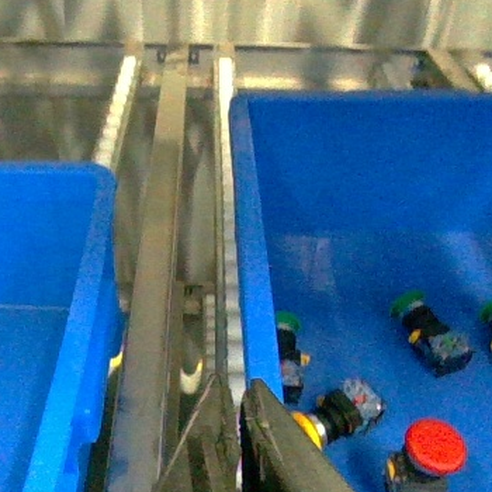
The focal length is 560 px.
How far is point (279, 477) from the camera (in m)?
0.074
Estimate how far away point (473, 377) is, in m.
0.503
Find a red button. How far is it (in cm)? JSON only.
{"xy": [433, 444], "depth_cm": 38.8}
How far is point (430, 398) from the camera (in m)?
0.484
